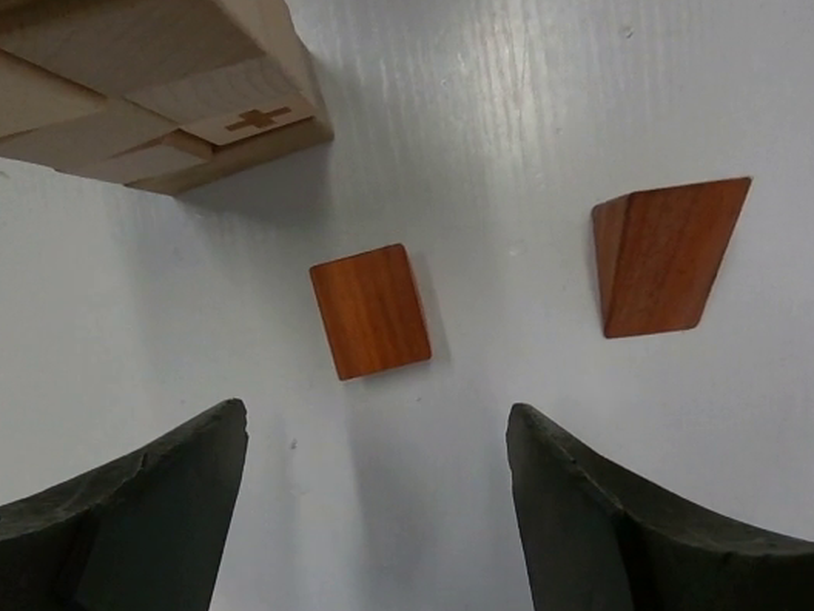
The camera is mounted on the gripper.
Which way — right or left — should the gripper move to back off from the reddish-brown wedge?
left
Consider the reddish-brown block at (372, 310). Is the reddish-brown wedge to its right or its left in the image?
right
